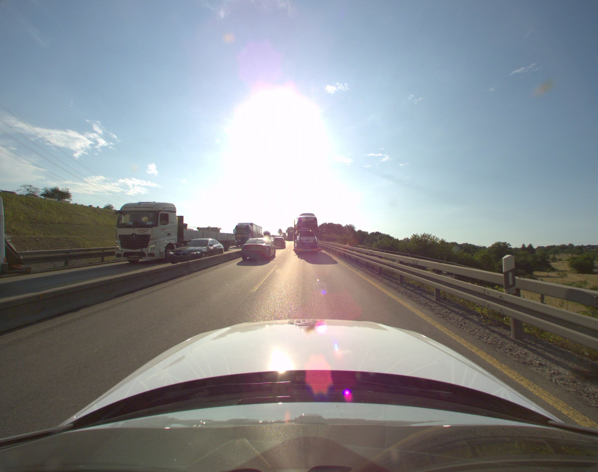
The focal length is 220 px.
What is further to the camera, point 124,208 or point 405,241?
point 405,241

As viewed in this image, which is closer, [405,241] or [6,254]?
[6,254]

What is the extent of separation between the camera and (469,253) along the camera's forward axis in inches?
1856

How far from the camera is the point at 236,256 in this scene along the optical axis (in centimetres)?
1608

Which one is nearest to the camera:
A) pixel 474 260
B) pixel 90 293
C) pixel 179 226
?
pixel 90 293

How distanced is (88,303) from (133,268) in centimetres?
722

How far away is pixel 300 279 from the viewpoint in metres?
7.88

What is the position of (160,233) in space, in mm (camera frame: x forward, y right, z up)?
(13194, -8397, 77)

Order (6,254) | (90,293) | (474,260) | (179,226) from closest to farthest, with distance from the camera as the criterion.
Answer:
(90,293) → (6,254) → (179,226) → (474,260)

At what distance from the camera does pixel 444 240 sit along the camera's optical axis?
56308 millimetres

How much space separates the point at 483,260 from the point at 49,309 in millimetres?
59952

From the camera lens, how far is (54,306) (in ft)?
14.5

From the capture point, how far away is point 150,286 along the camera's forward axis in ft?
22.7

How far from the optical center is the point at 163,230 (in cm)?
1337

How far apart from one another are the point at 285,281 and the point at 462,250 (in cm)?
6293

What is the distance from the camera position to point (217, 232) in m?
23.4

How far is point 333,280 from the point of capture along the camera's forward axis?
307 inches

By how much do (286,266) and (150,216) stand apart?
33.0 feet

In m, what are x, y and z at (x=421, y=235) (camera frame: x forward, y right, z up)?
(58.44, 30.98, -0.18)

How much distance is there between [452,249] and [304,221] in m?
51.7

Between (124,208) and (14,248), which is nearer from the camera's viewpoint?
(14,248)

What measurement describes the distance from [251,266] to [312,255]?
7.30m

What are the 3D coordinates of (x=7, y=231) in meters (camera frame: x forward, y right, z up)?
(6.55, -8.65, 0.10)
